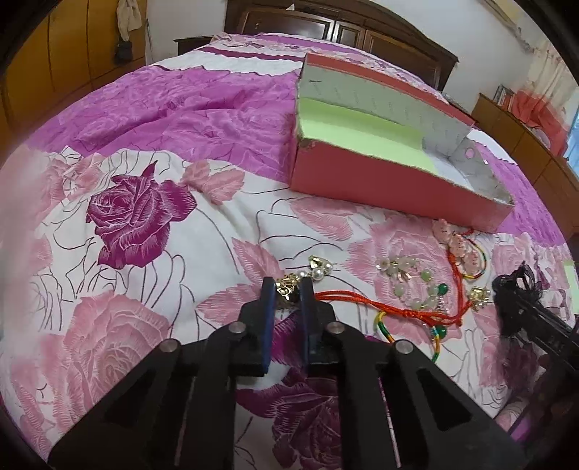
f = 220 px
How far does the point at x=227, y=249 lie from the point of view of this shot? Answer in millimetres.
Around 129mm.
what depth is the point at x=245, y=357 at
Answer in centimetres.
Around 6.6cm.
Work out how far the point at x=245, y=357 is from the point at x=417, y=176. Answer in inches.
Around 6.4in.
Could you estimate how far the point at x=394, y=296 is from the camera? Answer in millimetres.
Around 130mm.
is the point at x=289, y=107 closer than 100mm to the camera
No.
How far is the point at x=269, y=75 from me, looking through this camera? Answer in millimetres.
Around 423mm.
